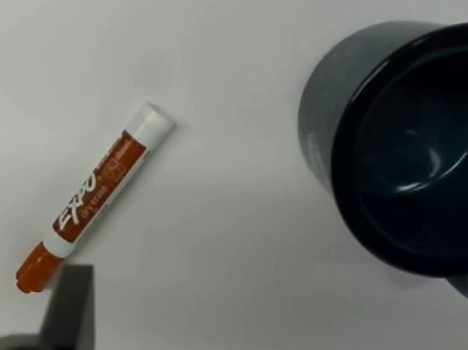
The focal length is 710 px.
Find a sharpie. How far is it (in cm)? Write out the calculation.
Position in the image: (96, 194)
Endpoints: (18, 290), (162, 111)
Size in the image = sqrt((162 - 18)**2 + (290 - 111)**2) = 230 px
Physical size ~ 12.1 cm
Distance from the camera = focal length * physical size / size in the image = 710 * 12.1 / 230 = 37.4 cm
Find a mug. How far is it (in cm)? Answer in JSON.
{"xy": [337, 102], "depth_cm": 28.3}
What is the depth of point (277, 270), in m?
0.39
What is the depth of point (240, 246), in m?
0.38
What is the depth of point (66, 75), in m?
0.36
